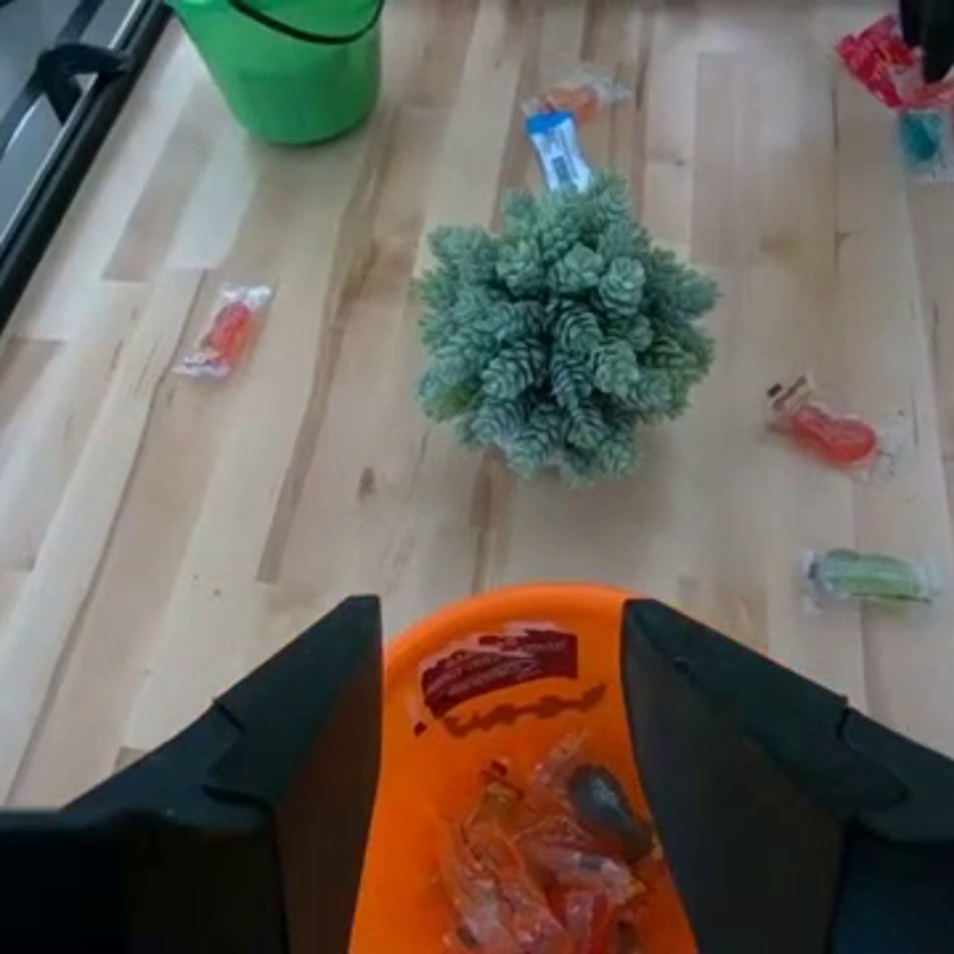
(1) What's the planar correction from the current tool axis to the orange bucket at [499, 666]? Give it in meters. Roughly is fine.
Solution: 0.02 right, 0.12 down
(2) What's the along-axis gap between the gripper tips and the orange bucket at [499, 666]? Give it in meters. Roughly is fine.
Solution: 0.18
